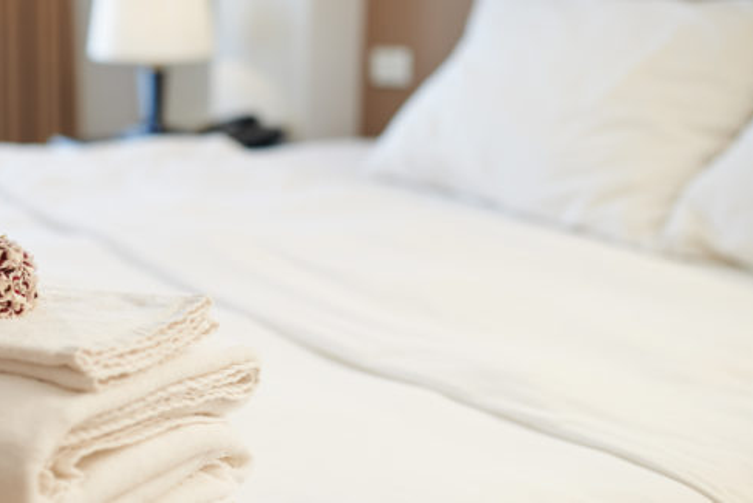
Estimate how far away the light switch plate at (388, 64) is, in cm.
293.0
